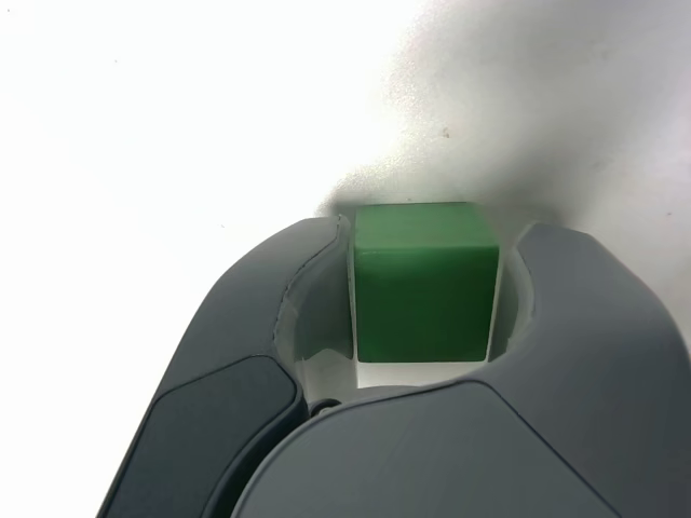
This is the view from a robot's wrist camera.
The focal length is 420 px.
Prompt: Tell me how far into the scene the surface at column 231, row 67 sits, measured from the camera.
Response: 0.131 metres.

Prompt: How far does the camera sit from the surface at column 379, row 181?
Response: 0.147 metres.

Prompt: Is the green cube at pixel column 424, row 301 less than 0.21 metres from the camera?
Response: Yes.

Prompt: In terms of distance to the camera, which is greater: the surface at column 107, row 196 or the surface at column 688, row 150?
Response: The surface at column 107, row 196.

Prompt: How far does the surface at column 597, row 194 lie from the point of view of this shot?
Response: 0.141 metres.

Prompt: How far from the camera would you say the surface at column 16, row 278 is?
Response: 0.174 metres.

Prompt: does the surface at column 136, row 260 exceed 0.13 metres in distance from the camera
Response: Yes.

